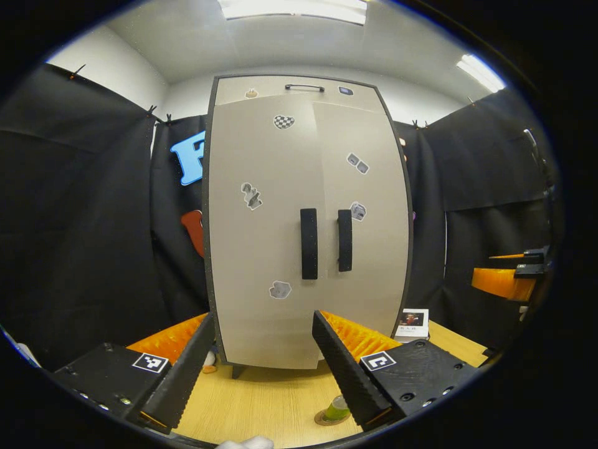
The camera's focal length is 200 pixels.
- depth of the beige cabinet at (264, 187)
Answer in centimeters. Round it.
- 38 cm.
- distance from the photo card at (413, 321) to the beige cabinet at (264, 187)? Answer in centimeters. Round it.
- 77 cm.
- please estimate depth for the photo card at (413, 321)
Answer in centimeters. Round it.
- 61 cm.
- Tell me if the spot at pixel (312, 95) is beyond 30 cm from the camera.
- Yep.
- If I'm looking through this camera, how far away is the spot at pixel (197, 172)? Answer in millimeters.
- 963 mm.
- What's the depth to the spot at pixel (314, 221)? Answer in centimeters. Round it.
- 36 cm.
